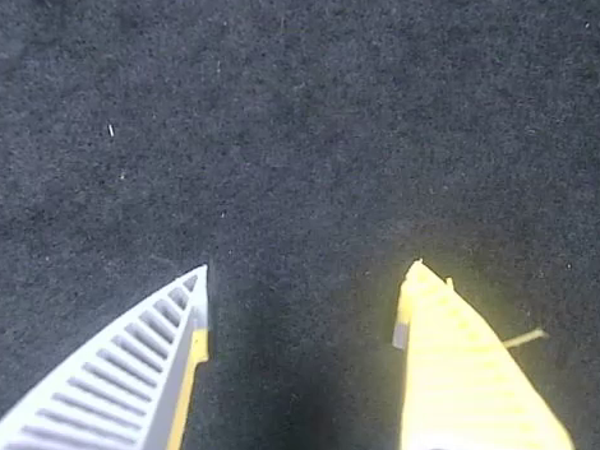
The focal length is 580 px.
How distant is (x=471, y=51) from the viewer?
178 millimetres

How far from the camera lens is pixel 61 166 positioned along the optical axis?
0.151 metres

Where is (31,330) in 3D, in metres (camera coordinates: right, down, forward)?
(-0.069, 0.027, 0.148)

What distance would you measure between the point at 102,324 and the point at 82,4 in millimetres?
86

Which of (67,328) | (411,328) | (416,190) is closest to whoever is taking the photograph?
(411,328)

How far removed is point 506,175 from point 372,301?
0.187 feet

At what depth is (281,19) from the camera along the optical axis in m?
0.166

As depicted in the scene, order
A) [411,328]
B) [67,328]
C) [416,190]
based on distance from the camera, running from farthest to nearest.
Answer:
[416,190]
[67,328]
[411,328]

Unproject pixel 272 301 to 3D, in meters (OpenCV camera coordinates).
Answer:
(-0.008, 0.021, 0.162)

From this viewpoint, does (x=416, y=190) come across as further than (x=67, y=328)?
Yes

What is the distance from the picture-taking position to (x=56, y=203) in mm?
151

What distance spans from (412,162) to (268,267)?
0.174 feet

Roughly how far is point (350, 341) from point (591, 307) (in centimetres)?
7.7

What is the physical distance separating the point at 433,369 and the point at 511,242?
0.087 meters

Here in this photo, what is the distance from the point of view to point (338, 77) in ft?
0.554

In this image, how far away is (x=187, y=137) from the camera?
0.158 meters

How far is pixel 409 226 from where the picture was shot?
17.1cm

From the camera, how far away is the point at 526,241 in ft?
0.588

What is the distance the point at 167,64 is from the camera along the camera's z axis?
6.23 inches

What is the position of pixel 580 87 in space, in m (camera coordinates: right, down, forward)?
(0.088, -0.043, 0.185)

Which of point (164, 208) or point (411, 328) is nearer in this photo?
point (411, 328)

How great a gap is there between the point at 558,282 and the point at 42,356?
148 mm
